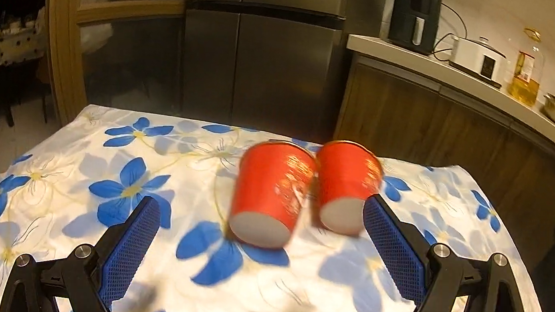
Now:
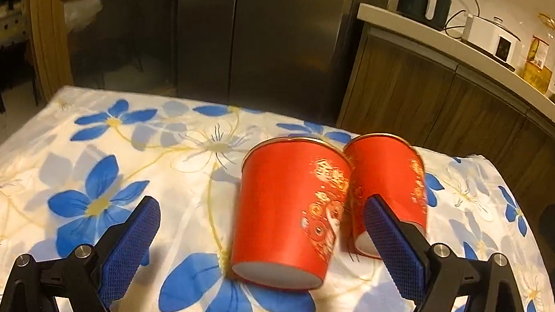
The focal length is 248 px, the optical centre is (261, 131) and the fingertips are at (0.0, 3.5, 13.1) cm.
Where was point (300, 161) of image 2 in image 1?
[276, 157]
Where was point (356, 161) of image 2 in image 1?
[323, 161]
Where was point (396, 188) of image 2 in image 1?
[351, 179]
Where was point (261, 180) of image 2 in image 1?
[251, 169]
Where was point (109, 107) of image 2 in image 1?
[133, 123]
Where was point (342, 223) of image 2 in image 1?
[312, 207]
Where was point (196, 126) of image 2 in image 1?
[205, 139]
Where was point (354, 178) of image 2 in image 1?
[321, 173]
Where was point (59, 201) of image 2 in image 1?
[98, 187]
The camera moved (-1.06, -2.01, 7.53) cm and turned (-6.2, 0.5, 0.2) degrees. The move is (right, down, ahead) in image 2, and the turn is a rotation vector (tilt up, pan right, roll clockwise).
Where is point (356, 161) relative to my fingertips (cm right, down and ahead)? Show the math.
Same point in image 1: (323, 161)
Lens distortion: too large to triangulate
Depth by eye ≈ 18.0 cm
Right of the camera ≈ 7.4 cm
Down from the camera ≈ 2.3 cm
Offset = (right, down, depth) - fingertips = (7.4, 2.3, 18.0) - (0.0, 3.5, 13.1) = (7.4, -1.2, 4.9) cm
Would closing now pinch that exact spot? no
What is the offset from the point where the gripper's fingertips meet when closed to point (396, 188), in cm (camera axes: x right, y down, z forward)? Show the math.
Same point in image 1: (351, 179)
Lens distortion: too large to triangulate
Depth by eye ≈ 14.5 cm
Right of the camera ≈ 9.1 cm
Down from the camera ≈ 3.8 cm
Offset = (right, down, depth) - fingertips = (9.1, 3.8, 14.5) - (0.0, 3.5, 13.1) = (9.1, 0.3, 1.4) cm
Would closing now pinch that exact spot? no
